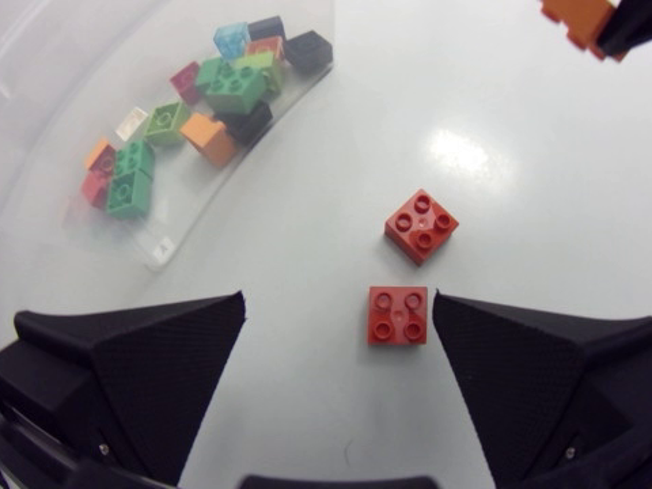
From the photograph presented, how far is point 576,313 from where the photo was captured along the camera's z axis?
0.154m

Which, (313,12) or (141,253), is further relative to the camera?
(141,253)

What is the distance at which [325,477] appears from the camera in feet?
0.508

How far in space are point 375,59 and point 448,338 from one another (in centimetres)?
23.7

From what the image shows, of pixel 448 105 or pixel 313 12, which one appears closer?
pixel 313 12

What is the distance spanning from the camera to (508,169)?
18.8cm

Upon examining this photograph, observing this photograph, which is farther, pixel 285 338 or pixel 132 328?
pixel 285 338

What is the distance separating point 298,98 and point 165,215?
0.135m

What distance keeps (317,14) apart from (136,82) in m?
0.133

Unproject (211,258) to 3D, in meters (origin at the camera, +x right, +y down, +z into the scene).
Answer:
(-0.080, 0.011, 0.204)

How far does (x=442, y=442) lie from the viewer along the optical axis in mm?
150

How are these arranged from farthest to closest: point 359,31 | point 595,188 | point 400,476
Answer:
1. point 359,31
2. point 595,188
3. point 400,476

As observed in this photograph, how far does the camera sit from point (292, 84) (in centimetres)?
20.6

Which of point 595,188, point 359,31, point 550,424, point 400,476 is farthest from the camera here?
point 359,31

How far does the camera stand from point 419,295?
157 millimetres

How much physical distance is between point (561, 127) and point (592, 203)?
7.1 cm

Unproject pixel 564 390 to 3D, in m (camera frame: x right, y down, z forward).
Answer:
(0.042, 0.027, 0.038)

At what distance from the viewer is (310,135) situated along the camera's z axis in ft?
0.714

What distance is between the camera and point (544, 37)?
0.217m

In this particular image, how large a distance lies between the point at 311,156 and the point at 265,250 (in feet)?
0.242

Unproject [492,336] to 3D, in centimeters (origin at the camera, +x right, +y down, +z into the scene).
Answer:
(4.1, 2.4, 6.7)

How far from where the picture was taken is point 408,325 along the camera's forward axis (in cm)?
15.2

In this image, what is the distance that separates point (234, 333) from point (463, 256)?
5.63 inches
